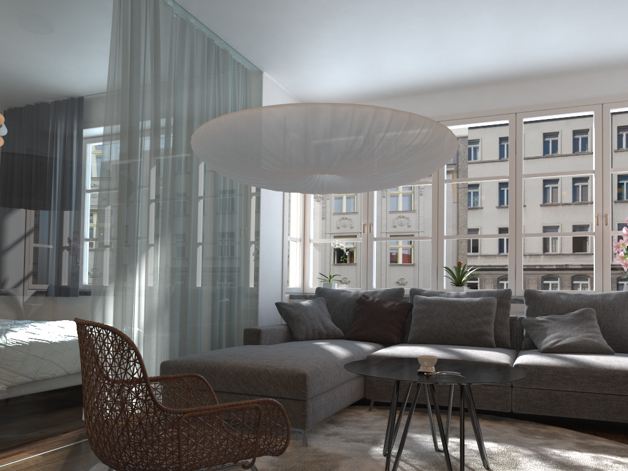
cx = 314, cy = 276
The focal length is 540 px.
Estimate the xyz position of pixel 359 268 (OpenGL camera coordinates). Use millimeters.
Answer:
(5383, 953, -64770)

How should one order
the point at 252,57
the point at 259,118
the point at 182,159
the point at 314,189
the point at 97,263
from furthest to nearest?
the point at 252,57 > the point at 182,159 > the point at 314,189 > the point at 97,263 > the point at 259,118

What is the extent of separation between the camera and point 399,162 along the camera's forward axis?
2.71 m

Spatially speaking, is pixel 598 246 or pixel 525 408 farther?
pixel 598 246

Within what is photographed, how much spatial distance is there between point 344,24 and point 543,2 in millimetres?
1349

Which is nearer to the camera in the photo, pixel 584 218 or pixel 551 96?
pixel 551 96

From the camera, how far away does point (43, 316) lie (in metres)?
2.71

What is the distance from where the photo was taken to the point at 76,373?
2.91 m

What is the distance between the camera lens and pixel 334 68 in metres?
4.74

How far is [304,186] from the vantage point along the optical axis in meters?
3.21

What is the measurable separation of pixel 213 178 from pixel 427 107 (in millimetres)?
2322

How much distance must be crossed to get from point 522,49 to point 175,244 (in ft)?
10.2

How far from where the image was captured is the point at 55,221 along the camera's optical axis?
2778mm

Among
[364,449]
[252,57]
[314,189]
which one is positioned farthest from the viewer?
[252,57]

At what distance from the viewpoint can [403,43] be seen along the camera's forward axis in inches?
167

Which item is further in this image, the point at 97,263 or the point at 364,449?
the point at 97,263

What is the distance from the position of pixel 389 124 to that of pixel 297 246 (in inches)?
819

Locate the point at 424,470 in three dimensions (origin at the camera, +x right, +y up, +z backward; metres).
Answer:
(0.51, -0.90, -2.50)

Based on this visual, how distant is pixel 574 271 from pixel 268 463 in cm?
5693

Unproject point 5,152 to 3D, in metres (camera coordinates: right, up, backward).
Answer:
(-1.43, 0.58, -2.52)

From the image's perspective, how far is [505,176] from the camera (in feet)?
16.1

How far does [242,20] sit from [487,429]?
326 centimetres

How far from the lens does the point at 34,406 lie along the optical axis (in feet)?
8.73
